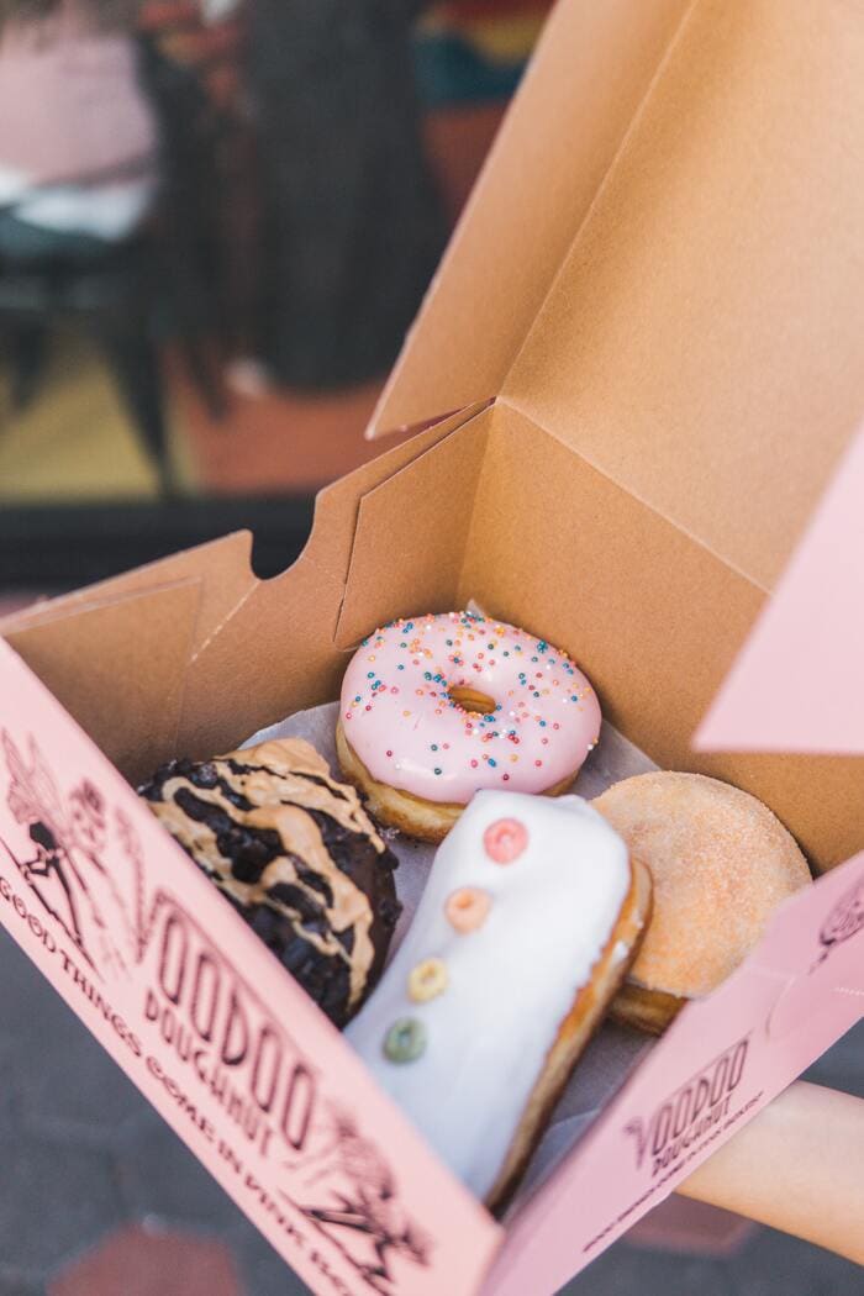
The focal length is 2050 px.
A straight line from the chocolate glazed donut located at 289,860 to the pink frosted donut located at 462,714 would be 11.7 centimetres long.
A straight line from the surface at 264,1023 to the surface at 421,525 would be 25.3 centimetres long.
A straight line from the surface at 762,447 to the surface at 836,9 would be 13.2 centimetres long.
